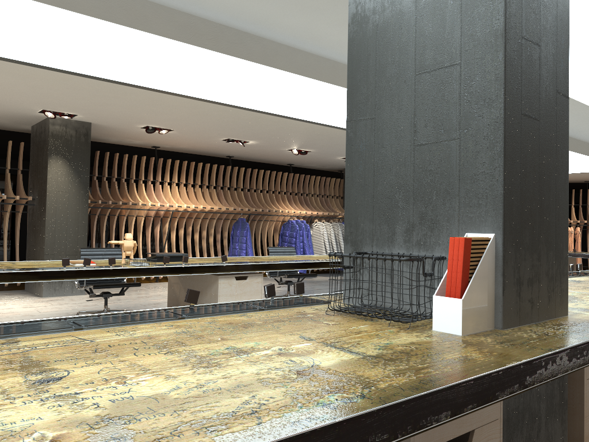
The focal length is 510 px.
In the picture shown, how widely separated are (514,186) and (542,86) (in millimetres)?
526

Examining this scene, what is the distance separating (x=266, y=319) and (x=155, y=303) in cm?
566

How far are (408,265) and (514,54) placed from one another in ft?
3.33

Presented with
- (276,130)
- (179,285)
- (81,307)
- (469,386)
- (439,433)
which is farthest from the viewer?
(276,130)

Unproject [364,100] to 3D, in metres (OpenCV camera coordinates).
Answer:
(0.36, -0.58, 2.64)

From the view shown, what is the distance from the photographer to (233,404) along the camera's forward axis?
1.10 m

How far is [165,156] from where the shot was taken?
13.1 meters

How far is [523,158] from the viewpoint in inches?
85.2

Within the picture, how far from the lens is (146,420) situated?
101 centimetres

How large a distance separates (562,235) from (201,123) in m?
6.53

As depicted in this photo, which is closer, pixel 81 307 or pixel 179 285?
pixel 179 285

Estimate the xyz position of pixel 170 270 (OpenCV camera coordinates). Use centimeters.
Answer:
(-128, 61, 529)

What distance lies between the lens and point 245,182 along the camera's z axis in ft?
39.0

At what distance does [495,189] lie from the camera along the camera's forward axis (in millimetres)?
2077

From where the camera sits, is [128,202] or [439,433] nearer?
[439,433]

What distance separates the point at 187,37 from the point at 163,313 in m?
2.52

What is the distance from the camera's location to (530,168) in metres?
2.20

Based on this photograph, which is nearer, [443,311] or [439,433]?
[439,433]

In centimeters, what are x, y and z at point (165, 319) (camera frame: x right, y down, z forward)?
(-52, 43, 205)

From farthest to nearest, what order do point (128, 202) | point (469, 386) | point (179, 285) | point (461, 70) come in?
point (128, 202) → point (179, 285) → point (461, 70) → point (469, 386)

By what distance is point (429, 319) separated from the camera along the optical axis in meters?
2.24

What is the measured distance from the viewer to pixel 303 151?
35.3 feet

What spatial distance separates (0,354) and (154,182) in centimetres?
1625
